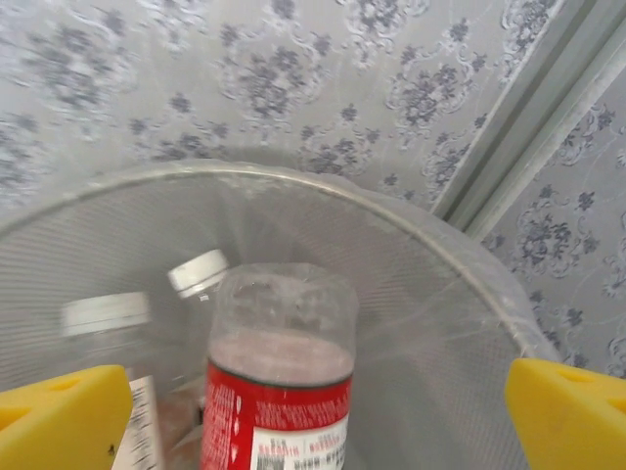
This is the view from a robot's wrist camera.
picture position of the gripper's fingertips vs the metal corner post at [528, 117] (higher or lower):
Lower
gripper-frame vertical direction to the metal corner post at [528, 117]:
Up
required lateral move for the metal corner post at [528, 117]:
Right
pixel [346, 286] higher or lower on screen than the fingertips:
Higher
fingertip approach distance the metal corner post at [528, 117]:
0.225 m
